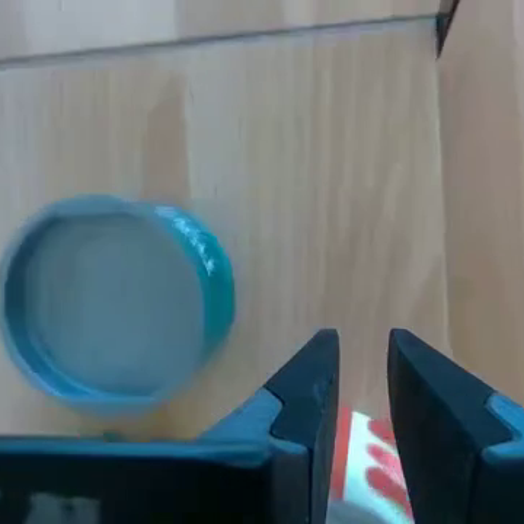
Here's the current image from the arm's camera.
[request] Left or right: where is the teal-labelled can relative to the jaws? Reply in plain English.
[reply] Looks like left.
